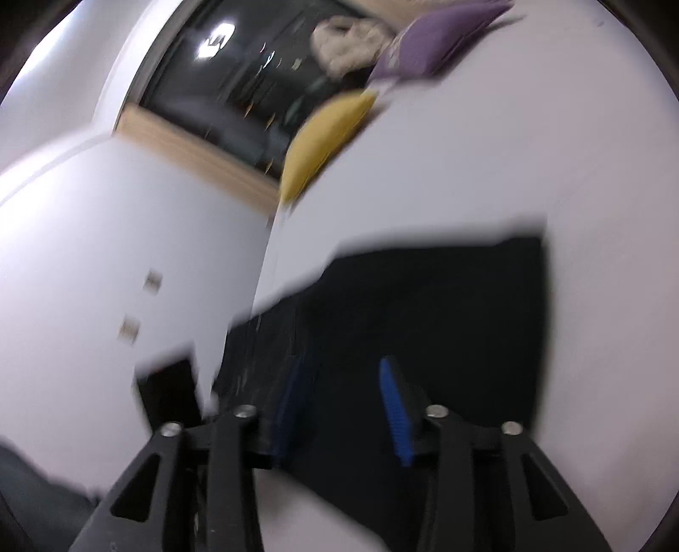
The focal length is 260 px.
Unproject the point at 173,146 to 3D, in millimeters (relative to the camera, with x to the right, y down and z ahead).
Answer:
(-1516, -1352, 1763)

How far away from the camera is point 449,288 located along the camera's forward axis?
18.8cm

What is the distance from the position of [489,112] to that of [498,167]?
0.399 feet

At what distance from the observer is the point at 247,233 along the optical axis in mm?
2135

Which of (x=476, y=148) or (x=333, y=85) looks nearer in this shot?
(x=476, y=148)

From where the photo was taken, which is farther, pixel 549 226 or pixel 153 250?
pixel 153 250

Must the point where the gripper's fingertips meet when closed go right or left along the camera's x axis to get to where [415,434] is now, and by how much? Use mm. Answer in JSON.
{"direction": "right", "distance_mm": 25}

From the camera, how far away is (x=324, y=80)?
199.0 cm

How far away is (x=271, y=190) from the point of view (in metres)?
2.326

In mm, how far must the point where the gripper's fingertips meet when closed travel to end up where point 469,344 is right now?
94

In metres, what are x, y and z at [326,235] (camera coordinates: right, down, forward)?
(-0.019, -0.101, 0.454)

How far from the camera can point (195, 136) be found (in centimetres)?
192.5

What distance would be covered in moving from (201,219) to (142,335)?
1096mm

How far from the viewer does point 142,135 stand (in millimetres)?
1586

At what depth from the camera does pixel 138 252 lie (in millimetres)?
1308

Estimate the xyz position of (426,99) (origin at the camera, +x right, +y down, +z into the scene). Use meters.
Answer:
(0.182, -0.396, 0.399)

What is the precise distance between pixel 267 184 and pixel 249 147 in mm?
740

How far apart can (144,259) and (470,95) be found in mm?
1789

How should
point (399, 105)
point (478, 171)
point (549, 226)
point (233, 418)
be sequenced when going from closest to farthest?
1. point (233, 418)
2. point (549, 226)
3. point (478, 171)
4. point (399, 105)

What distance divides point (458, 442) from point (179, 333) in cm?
157.0

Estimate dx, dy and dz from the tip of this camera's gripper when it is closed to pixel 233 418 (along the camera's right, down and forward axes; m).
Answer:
(-0.036, 0.005, -0.055)

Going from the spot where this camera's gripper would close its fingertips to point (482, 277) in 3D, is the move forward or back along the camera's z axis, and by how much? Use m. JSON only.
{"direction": "forward", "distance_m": 0.044}

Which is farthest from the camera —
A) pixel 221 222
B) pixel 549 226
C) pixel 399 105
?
pixel 221 222

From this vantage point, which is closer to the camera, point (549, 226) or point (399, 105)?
point (549, 226)

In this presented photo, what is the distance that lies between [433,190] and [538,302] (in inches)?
7.74

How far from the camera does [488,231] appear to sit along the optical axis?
7.76 inches

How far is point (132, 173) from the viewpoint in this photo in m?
1.488
